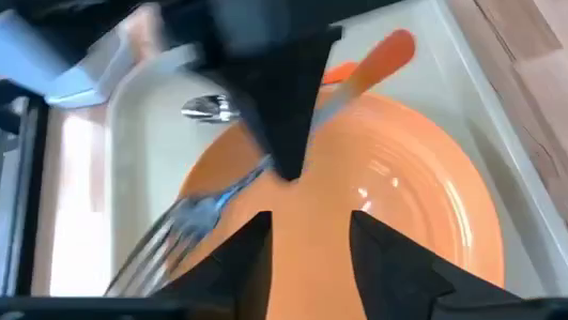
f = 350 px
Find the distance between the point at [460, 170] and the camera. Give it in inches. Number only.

9.8

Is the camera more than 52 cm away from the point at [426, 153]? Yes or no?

No

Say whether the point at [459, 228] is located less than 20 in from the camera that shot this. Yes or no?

Yes

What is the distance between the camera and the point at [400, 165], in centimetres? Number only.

28.5

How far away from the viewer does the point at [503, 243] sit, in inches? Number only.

9.7

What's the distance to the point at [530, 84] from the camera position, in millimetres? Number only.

286

